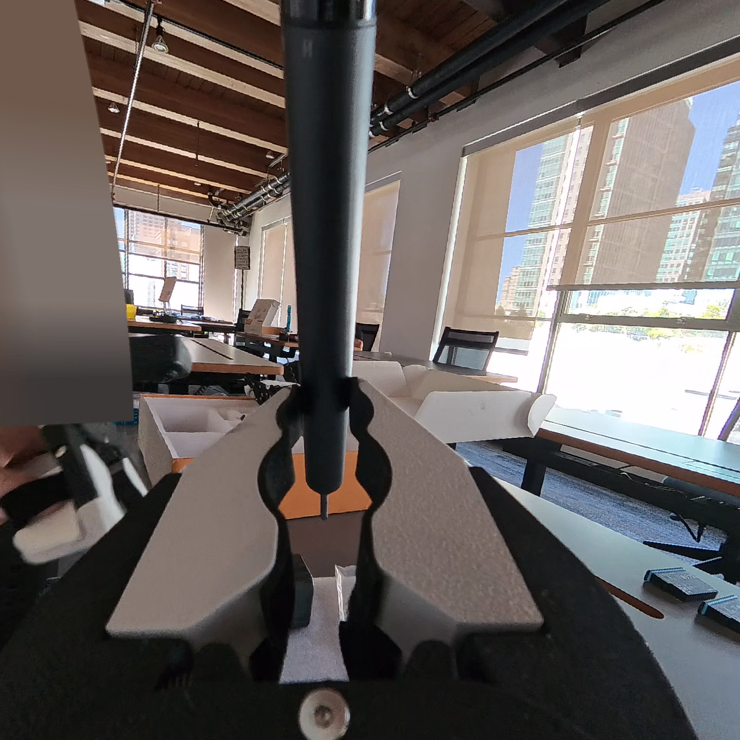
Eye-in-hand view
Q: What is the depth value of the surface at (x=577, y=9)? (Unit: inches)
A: Approximately 122.9 inches.
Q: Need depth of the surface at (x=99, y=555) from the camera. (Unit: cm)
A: Approximately 6.7 centimeters.
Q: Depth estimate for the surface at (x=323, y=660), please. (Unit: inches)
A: Approximately 10.8 inches.
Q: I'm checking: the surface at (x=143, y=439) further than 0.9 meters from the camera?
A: No.
